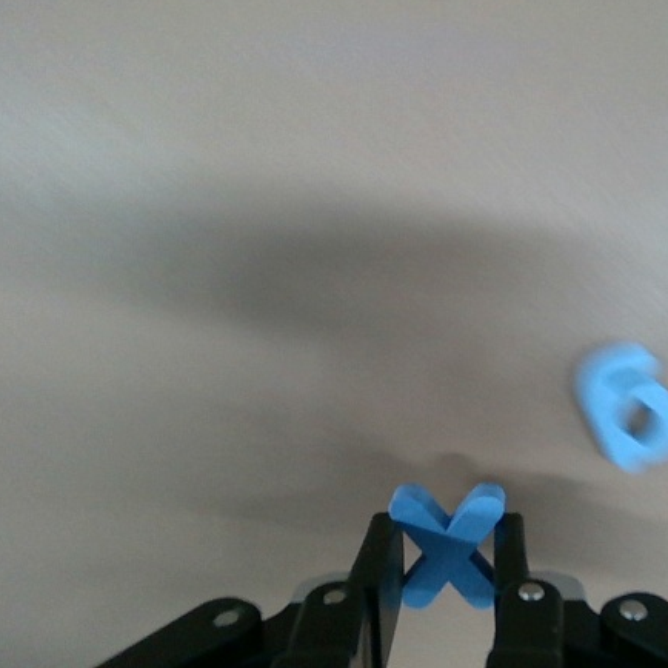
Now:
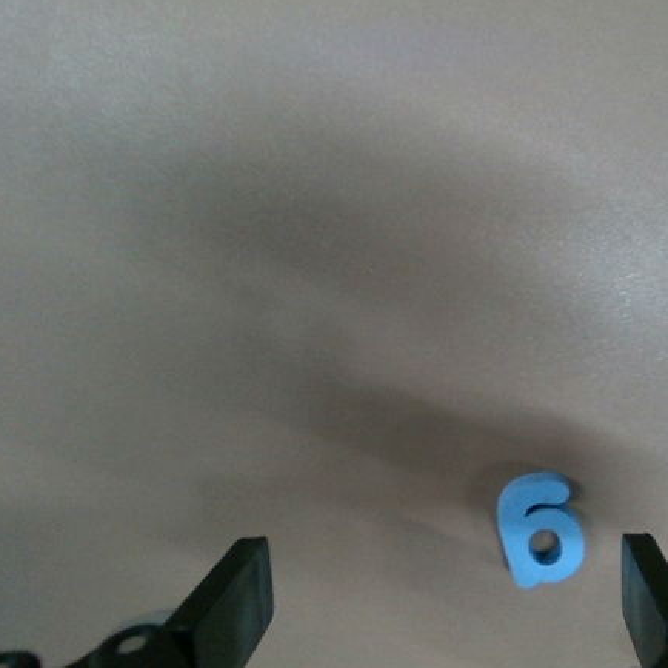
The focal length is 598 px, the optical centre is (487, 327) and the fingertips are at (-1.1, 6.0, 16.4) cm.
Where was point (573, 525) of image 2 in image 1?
[667, 396]
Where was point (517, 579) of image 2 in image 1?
[620, 463]
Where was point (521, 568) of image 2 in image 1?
[620, 450]
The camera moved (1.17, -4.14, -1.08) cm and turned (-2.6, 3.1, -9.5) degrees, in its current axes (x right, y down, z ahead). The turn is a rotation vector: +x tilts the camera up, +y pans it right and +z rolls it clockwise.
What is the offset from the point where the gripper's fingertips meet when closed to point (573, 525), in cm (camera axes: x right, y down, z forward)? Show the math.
Match in image 1: (667, 396)
Lens distortion: small
With the camera's turn undone = (667, 396) rotated by (2.6, -3.1, 9.5) degrees = (620, 393)
Shift in y = 393 - 525 = -132 px
Pixels from centre = 393 - 327 = 66 px
Depth = (focal length × move down - pixels from centre × move ahead) / shift = (598 × (-4.14) - 66 × (-1.08)) / (-132) = (-2475.72 - (-71.28)) / (-132) = -2404.44 / (-132) = 18.2 cm
Right of the camera = (x - centre x) × depth / focal length = (573 - 487) × 18.2 / 598 = 2.6 cm
Down from the camera = (y - centre y) × depth / focal length = (525 - 327) × 18.2 / 598 = 6.0 cm
Offset = (right, down, depth) - fingertips = (2.6, 6.0, 18.2) - (-1.1, 6.0, 16.4) = (3.7, 0.0, 1.8) cm
If I closed now, would that point be between the fingertips? no
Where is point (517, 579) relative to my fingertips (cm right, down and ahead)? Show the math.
Match in image 1: (620, 463)
Lens distortion: small
With the camera's turn undone = (620, 463) rotated by (2.6, -3.1, 9.5) degrees = (564, 451)
Shift in y = 451 - 579 = -128 px
Pixels from centre = 451 - 327 = 124 px
Depth = (focal length × move down - pixels from centre × move ahead) / shift = (598 × (-4.14) - 124 × (-1.08)) / (-128) = (-2475.72 - (-133.92)) / (-128) = -2341.8 / (-128) = 18.3 cm
Right of the camera = (x - centre x) × depth / focal length = (517 - 487) × 18.3 / 598 = 0.9 cm
Down from the camera = (y - centre y) × depth / focal length = (579 - 327) × 18.3 / 598 = 7.7 cm
Offset = (right, down, depth) - fingertips = (0.9, 7.7, 18.3) - (-1.1, 6.0, 16.4) = (2.0, 1.7, 1.9) cm
If I closed now, would that point be between the fingertips? no
